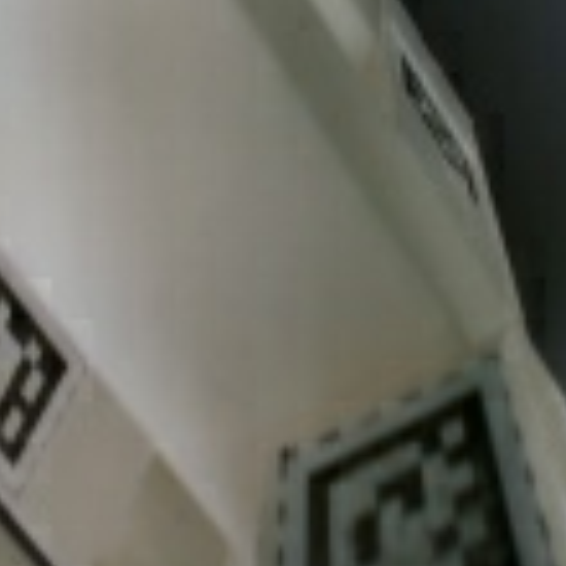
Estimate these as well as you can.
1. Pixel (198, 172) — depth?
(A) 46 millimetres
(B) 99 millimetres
B
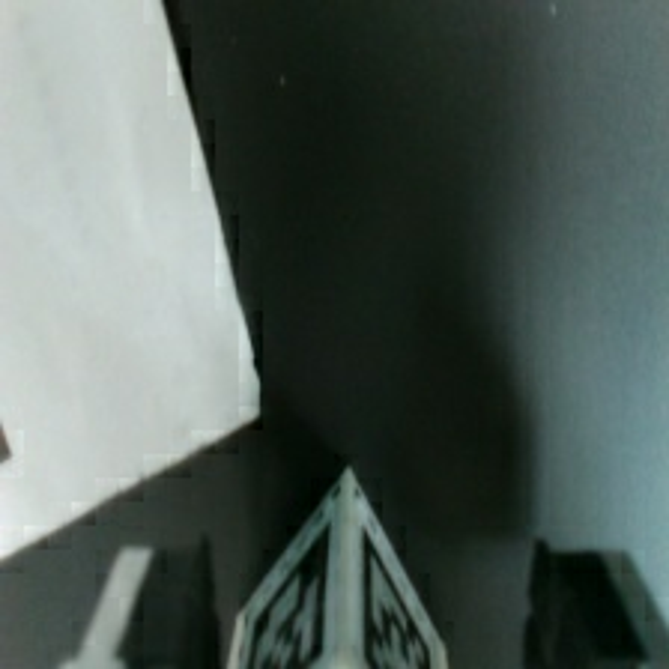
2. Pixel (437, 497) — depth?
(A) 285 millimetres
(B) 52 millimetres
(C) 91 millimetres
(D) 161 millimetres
C
